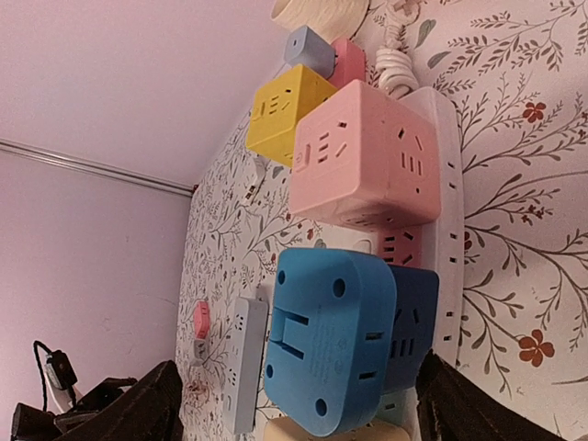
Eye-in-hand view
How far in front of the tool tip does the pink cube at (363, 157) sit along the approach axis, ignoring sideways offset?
The along-axis distance from the fingertips to the pink cube at (363, 157) works out to 6.3 cm.

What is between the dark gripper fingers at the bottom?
A blue cube-shaped block with slots

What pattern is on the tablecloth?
Leafy branches with small red flowers

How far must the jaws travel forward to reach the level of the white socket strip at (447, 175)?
For the fingertips to be even with the white socket strip at (447, 175), the arm must advance 9.4 cm.

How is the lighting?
The scene is rather dim, with a warm pinkish tint.

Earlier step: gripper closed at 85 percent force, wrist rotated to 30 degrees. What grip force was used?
The gripper closed at 85 percent force.

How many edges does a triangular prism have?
Nine

